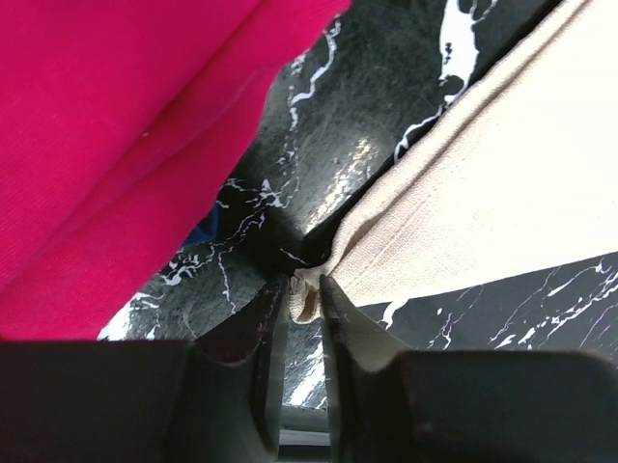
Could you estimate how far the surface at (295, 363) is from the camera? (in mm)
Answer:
Maybe 181 mm.
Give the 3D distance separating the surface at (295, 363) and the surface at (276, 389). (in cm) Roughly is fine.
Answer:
7 cm or so.
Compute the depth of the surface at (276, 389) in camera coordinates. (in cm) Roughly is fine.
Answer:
Roughly 11 cm from the viewpoint.
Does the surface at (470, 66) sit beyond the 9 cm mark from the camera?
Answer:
yes
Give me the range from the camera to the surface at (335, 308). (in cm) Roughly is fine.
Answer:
It's roughly 11 cm from the lens.
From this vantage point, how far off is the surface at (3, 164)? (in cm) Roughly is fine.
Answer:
7 cm.
